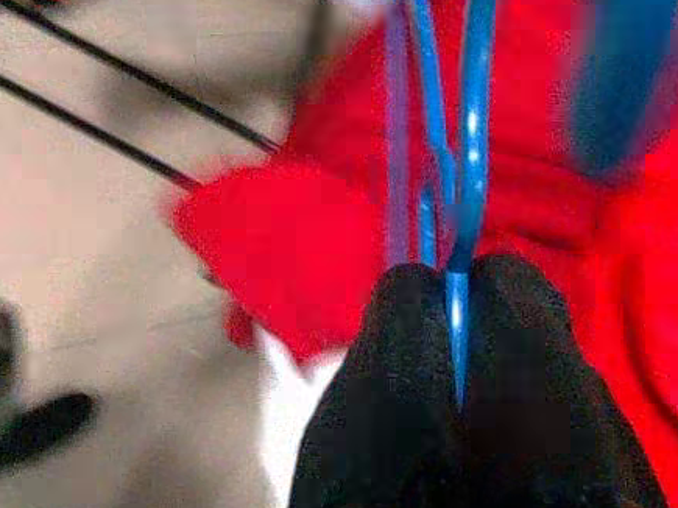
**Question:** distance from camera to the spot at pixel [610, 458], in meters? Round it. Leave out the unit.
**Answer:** 0.06

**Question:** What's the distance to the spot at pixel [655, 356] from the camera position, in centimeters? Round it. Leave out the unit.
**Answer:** 15

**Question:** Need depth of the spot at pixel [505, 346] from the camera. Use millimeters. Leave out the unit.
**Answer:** 72

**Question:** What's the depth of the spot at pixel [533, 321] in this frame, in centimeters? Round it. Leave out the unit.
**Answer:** 7

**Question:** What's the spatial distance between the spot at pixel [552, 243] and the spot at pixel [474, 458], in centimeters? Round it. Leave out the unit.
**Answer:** 13

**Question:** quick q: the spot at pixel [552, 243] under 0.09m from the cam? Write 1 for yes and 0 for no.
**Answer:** 0

